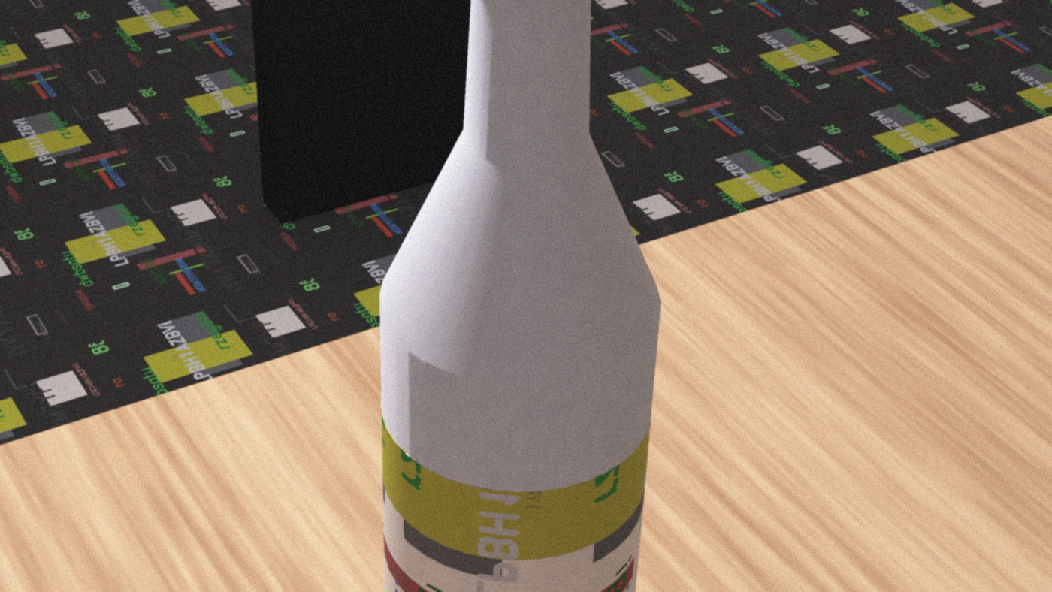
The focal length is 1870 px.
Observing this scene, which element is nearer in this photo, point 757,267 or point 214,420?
point 214,420

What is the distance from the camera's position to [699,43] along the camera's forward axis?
2430 millimetres

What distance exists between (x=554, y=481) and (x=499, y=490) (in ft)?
0.05

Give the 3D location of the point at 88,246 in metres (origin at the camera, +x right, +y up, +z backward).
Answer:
(-0.469, 0.054, -2.008)

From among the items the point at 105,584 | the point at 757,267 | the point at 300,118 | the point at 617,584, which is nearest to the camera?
the point at 617,584

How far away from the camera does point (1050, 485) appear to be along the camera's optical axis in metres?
0.73

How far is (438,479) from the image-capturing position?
502 mm

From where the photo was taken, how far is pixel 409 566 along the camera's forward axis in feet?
1.74

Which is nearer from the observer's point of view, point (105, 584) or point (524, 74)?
point (524, 74)

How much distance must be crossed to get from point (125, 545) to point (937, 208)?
424mm

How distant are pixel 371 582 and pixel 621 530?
0.590 feet

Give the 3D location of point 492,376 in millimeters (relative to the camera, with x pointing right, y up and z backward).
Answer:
(-8, -21, -475)

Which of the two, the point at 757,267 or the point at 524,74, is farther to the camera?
the point at 757,267

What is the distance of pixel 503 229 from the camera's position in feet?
1.53

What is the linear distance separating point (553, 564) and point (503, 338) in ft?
0.25

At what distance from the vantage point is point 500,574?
513mm

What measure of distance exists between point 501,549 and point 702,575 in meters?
0.20

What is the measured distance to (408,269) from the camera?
488 millimetres

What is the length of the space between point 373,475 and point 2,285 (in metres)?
1.31

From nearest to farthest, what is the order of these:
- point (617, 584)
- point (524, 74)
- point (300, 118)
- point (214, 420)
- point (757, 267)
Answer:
1. point (524, 74)
2. point (617, 584)
3. point (214, 420)
4. point (757, 267)
5. point (300, 118)

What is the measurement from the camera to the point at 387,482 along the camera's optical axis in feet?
1.73

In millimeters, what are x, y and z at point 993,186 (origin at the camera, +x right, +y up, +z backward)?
(229, 53, -915)

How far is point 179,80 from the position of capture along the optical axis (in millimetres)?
2307
